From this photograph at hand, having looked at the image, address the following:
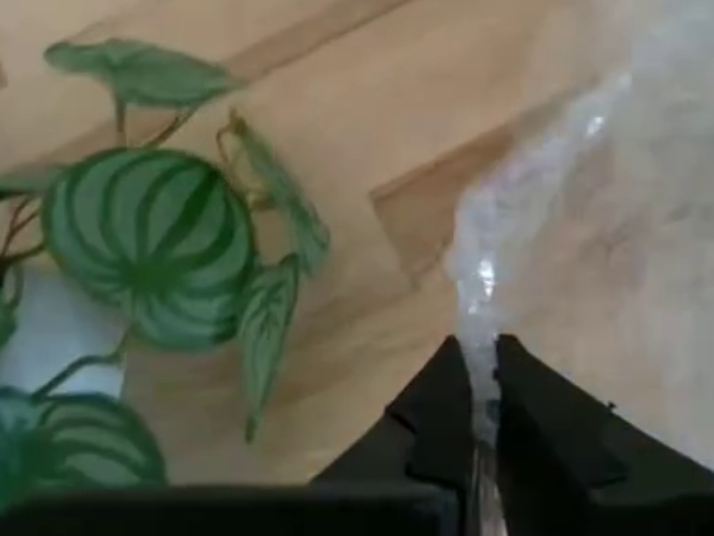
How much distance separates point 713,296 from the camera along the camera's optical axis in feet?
0.596

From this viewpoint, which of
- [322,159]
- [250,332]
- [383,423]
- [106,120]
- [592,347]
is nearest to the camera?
[383,423]

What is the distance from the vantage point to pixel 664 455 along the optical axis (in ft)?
0.201

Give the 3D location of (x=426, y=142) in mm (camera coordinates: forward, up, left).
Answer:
(228, 48, -27)

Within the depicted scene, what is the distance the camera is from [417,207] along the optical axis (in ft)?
0.725

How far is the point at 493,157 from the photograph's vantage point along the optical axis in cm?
21.8

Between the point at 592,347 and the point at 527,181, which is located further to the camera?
the point at 527,181

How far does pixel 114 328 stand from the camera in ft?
0.517

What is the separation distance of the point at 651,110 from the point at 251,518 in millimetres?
216

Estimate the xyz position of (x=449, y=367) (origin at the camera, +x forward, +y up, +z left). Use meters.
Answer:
(0.088, -0.015, -0.014)

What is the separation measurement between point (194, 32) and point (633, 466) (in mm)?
268

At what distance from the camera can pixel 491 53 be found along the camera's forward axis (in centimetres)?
23.1

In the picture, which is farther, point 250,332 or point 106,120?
point 106,120

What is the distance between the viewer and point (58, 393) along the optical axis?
0.483 feet

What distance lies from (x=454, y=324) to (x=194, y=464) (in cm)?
10.2

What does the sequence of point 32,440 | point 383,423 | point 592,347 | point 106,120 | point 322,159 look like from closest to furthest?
point 383,423
point 32,440
point 592,347
point 322,159
point 106,120

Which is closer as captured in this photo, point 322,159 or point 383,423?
point 383,423

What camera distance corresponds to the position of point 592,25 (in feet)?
0.730

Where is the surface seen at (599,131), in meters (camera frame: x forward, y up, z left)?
(0.209, 0.050, -0.088)

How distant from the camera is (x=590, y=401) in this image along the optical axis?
0.246 feet

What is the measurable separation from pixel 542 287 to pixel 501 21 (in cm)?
11.1

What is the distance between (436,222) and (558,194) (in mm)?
45

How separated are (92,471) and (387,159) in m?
0.142
